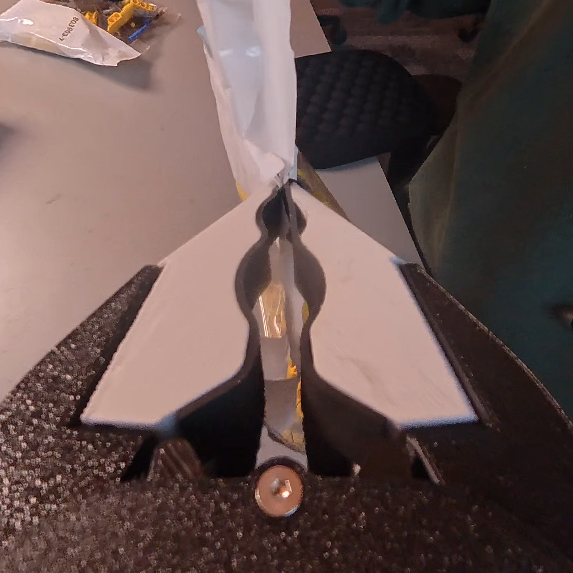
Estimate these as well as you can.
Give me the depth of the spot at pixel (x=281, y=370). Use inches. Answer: 8.2 in
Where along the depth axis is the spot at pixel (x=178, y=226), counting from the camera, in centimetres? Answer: 30.5 cm
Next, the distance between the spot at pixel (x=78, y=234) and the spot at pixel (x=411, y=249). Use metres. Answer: 0.250 m
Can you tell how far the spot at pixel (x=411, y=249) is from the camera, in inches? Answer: 12.7 in
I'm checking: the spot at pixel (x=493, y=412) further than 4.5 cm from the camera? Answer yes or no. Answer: Yes
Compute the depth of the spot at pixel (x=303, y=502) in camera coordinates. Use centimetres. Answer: 5.6 cm
